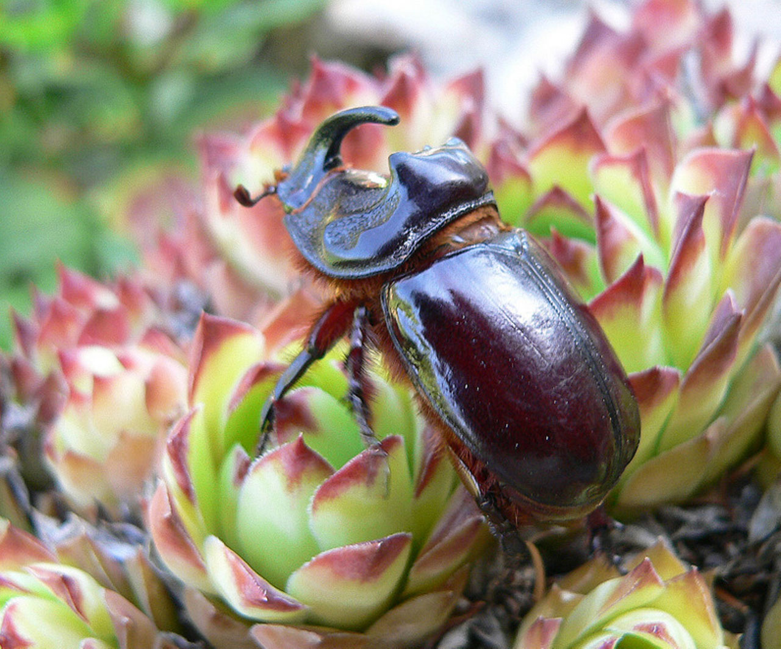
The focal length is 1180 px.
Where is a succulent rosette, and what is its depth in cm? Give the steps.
Location: (94, 389)
Edges: (89, 506), (94, 281)
Size in the image = √((94 − 89)² + (506 − 281)²) = 225 px
Real size ≈ 1.9 cm
Distance = focal length × real size / size in the image = 1180 × 1.9 / 225 = 10.0 cm
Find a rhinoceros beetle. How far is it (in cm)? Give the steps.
Location: (460, 322)
Edges: (310, 141), (604, 498)
Size in the image = √((604 − 310)² + (498 − 141)²) = 462 px
Real size ≈ 3.4 cm
Distance = focal length × real size / size in the image = 1180 × 3.4 / 462 = 8.7 cm
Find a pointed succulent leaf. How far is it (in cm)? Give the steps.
Location: (688, 283)
Edges: (683, 367), (693, 197)
Size in the image = √((693 − 683)² + (367 − 197)²) = 170 px
Real size ≈ 1.2 cm
Distance = focal length × real size / size in the image = 1180 × 1.2 / 170 = 8.3 cm
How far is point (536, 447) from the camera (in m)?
0.082
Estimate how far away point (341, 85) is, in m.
0.110
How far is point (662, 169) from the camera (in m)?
0.099
